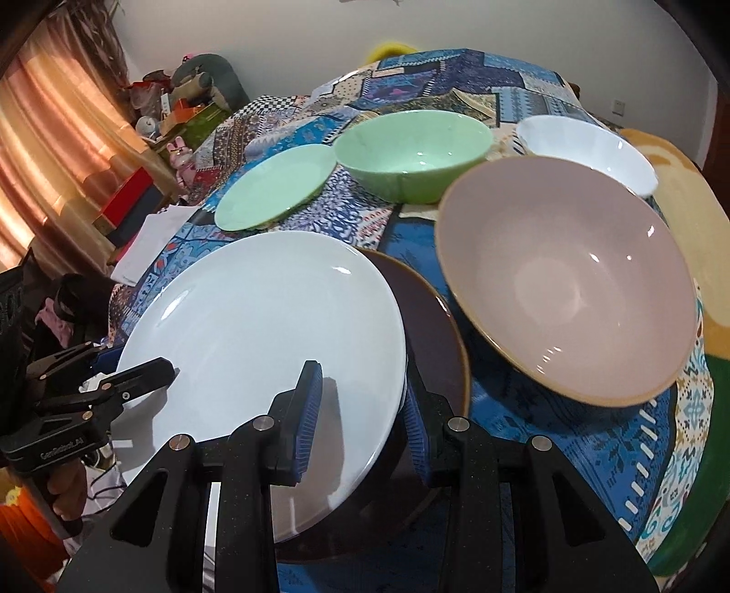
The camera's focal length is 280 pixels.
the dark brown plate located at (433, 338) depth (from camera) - 12.8 centimetres
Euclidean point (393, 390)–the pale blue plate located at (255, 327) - 9.4 centimetres
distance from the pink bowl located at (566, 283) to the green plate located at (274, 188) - 34.9 centimetres
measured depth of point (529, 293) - 14.5 centimetres
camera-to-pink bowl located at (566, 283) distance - 14.0 centimetres
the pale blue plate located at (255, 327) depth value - 16.1 centimetres
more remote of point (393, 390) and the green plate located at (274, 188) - the green plate located at (274, 188)
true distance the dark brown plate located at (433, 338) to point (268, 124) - 95.0 centimetres
